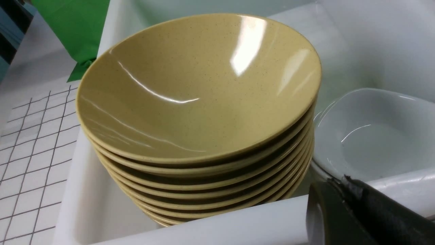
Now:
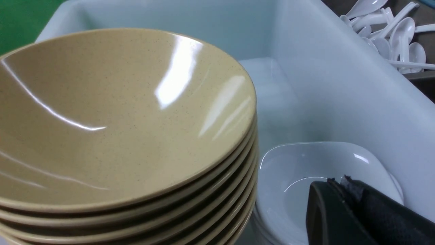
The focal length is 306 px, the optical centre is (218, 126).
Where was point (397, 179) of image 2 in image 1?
out of view
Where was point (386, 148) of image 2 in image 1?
out of view
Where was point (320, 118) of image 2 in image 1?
[373, 62]
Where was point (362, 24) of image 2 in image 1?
out of view
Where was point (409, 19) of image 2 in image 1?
out of view
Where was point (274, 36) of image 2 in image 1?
out of view
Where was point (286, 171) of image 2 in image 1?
[342, 122]
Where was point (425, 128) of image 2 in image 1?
out of view
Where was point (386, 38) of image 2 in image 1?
out of view
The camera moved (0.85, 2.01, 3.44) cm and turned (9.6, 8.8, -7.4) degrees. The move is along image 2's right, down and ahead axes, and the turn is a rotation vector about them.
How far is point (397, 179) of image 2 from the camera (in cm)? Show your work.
Same point in image 1: out of view, so can't triangulate
Estimated depth ≈ 28.4 cm
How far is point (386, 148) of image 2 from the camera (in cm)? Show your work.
Same point in image 1: out of view, so can't triangulate
Estimated depth ≈ 29.1 cm
